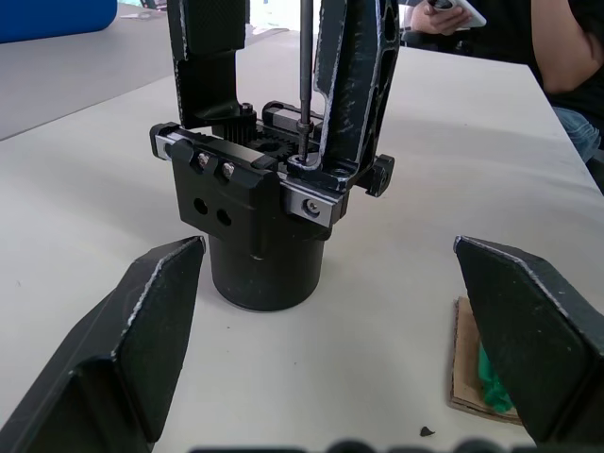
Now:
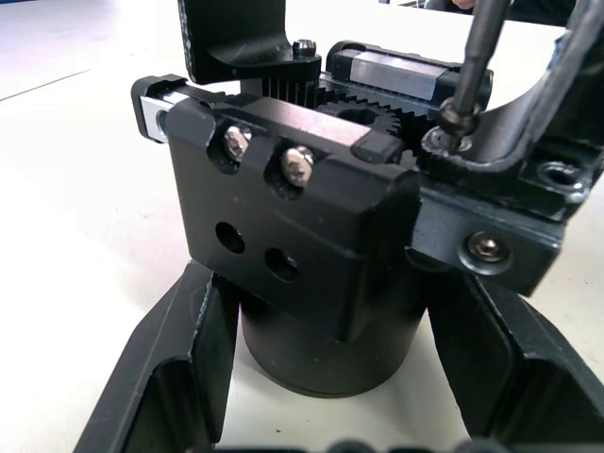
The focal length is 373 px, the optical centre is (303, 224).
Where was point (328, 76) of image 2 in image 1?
[261, 123]
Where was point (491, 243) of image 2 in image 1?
[315, 205]
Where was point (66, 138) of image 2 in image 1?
[87, 154]
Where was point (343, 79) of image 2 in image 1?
[269, 125]
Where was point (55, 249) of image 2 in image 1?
[85, 229]
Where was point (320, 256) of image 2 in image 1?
[234, 205]
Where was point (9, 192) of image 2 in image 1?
[49, 192]
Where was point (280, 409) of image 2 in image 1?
[230, 316]
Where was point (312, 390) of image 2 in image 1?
[248, 302]
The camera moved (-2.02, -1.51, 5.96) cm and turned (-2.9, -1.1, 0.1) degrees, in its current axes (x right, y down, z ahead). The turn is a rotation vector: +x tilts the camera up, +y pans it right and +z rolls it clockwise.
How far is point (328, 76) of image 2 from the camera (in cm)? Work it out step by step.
Same point in image 1: (261, 123)
Lens distortion: small
With the camera's turn undone = (261, 123) rotated by (2.9, 1.1, -0.1) degrees = (267, 103)
Disparity in x = 267 - 328 = -61 px
Pixels from centre = 267 - 303 = -36 px
Depth = (focal length * move right - pixels from centre * move ahead) / disparity = (373 * (-2.02) - (-36) * 5.96) / (-61) = (-753.46 - (-214.56)) / (-61) = -538.9 / (-61) = 8.8 cm
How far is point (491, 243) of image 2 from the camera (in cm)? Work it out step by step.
Same point in image 1: (315, 205)
Lens distortion: small
With the camera's turn undone = (315, 205) rotated by (2.9, 1.1, -0.1) degrees = (322, 186)
Disparity in x = 322 - 491 = -169 px
Pixels from centre = 322 - 303 = 19 px
Depth = (focal length * move right - pixels from centre * move ahead) / disparity = (373 * (-2.02) - 19 * 5.96) / (-169) = (-753.46 - 113.24) / (-169) = -866.7 / (-169) = 5.1 cm
